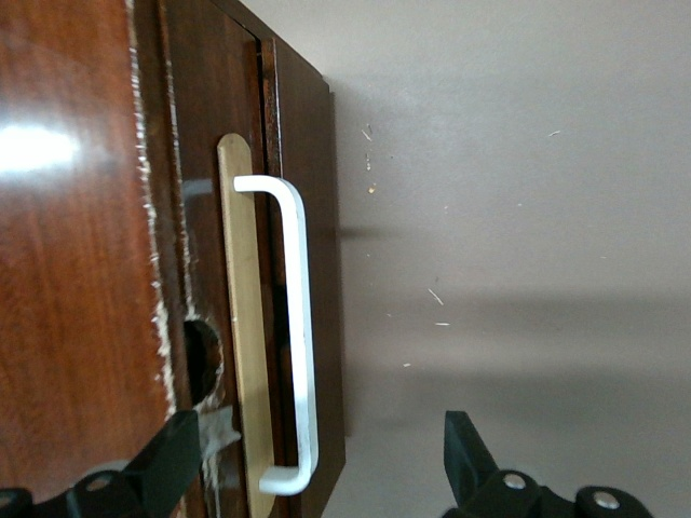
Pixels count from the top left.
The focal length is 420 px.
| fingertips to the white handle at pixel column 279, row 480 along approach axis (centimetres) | 4 |
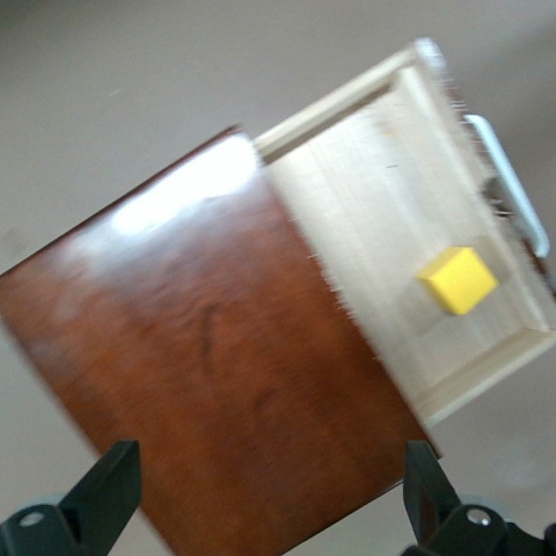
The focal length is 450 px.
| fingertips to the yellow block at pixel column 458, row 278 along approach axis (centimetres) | 29 |
